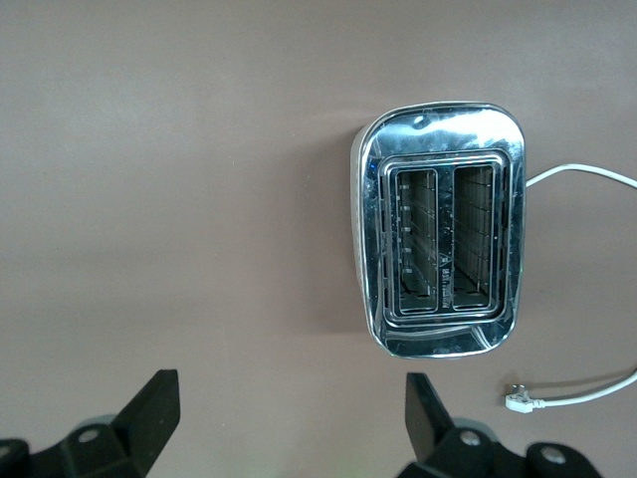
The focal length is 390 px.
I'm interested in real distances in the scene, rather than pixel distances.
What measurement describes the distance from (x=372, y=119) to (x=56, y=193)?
45.4cm

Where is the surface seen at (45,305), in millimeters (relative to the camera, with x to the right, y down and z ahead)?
(-420, 98, 581)

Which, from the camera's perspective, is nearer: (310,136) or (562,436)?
(310,136)

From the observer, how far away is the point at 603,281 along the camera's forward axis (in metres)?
0.554

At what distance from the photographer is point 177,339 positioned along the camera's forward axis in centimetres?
59.0

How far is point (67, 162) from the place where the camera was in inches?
20.87

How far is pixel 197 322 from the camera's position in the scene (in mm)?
582

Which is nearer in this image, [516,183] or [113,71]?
[516,183]

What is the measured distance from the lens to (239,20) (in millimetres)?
484

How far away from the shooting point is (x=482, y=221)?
1.257 feet

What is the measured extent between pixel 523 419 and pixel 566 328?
0.166 metres

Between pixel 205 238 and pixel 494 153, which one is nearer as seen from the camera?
pixel 494 153

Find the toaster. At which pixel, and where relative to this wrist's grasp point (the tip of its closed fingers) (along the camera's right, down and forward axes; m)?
(443, 254), offset (0.127, -0.047, 0.202)

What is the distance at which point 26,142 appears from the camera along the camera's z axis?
0.525 meters

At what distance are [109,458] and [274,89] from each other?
478mm

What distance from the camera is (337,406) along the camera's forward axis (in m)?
0.612

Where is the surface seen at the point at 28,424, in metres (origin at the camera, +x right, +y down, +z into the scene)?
(-0.484, 0.305, 0.632)

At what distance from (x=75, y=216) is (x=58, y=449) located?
53.6cm
